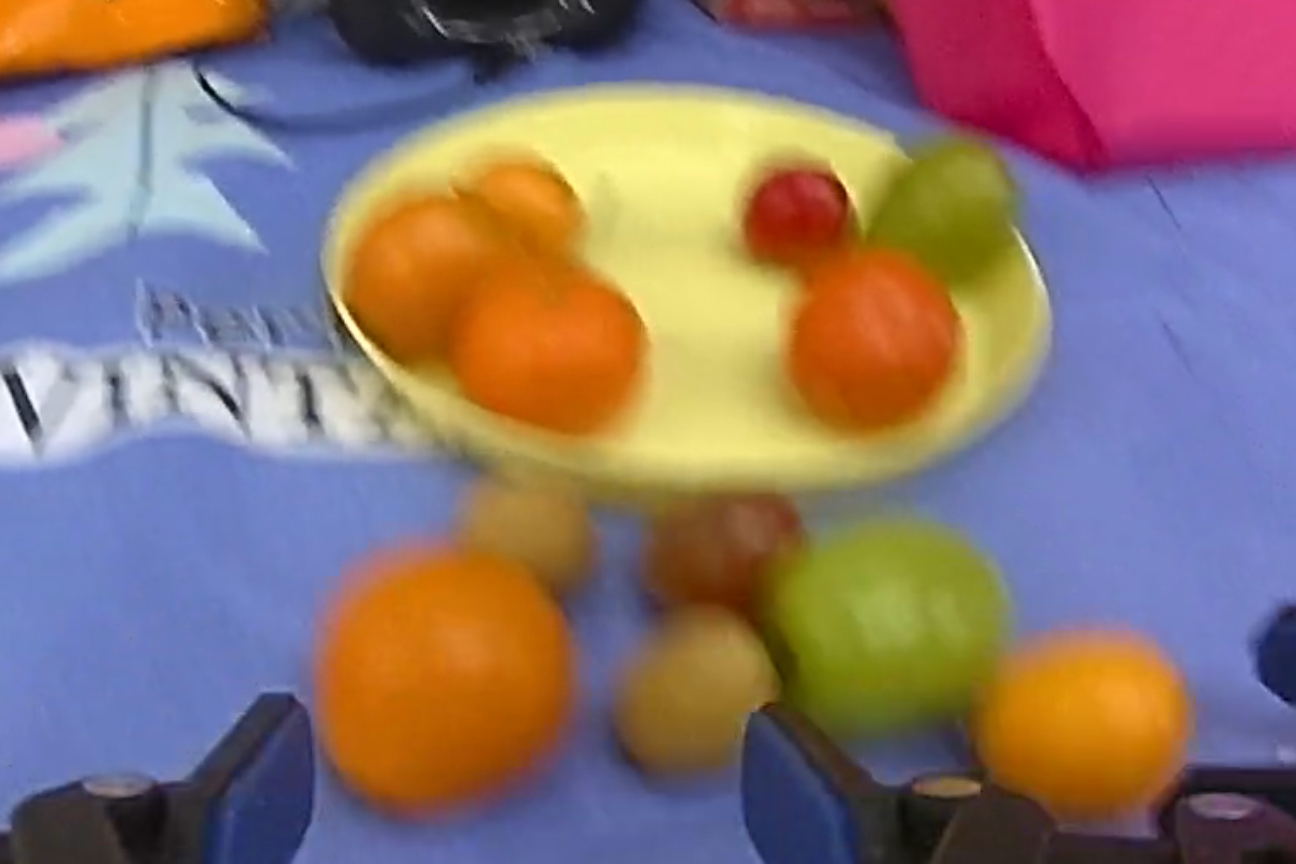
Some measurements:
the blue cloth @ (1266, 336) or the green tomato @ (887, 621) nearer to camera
The green tomato
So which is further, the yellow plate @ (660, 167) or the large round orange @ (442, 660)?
The yellow plate
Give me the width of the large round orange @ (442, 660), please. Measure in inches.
1.6 in
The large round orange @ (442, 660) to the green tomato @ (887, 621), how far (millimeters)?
71 mm
